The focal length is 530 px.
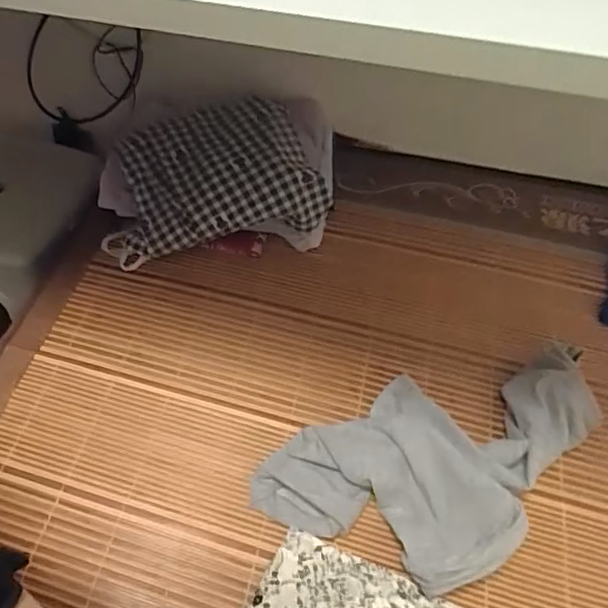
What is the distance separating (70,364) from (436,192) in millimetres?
575

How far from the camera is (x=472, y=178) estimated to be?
2.761ft

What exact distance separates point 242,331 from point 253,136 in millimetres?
260

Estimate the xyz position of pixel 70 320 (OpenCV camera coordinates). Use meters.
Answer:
(-0.302, 0.021, 0.637)

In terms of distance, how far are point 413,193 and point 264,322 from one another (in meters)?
0.317

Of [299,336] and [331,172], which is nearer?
[299,336]

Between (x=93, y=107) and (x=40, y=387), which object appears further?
(x=93, y=107)

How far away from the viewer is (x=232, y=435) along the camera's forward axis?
57.9 centimetres

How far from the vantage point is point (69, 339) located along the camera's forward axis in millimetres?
623

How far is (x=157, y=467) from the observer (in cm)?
54.9

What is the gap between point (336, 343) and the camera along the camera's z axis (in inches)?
26.67

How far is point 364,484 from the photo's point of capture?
53.5cm

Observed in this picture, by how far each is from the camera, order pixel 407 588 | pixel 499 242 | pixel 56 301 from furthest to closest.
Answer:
pixel 499 242, pixel 56 301, pixel 407 588

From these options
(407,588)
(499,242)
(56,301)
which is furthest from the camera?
(499,242)

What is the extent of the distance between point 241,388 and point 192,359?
0.239 ft

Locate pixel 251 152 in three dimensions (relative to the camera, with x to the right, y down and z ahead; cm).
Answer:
(-7.3, -19.5, 69.1)

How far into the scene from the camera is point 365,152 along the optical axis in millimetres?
849

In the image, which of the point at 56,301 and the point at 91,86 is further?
the point at 91,86

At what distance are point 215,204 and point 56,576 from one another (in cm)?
45.7

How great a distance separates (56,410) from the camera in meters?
0.569

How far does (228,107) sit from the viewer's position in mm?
727

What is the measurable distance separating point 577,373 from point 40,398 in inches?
23.25

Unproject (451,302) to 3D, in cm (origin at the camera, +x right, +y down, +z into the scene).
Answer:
(18.0, 0.0, 72.2)
